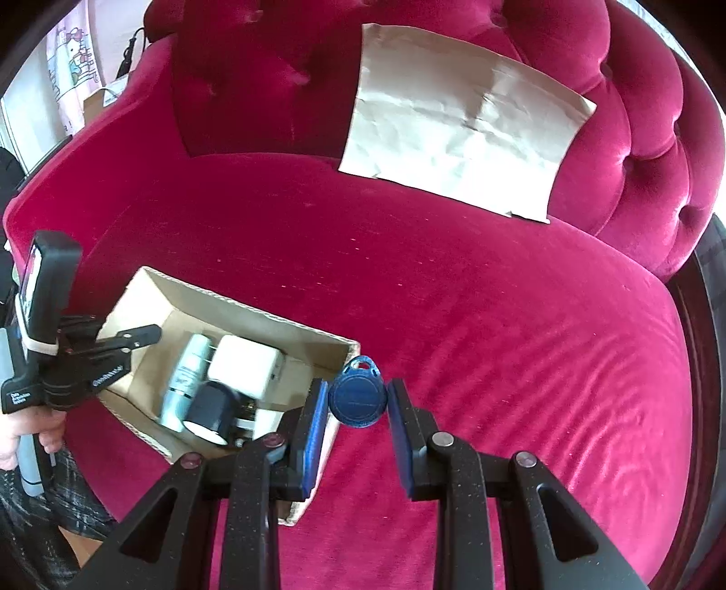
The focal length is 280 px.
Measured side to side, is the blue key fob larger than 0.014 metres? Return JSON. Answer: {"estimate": true}
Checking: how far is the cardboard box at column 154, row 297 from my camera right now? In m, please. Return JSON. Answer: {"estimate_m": 0.216}
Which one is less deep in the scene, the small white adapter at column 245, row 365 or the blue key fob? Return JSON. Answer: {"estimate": "blue key fob"}
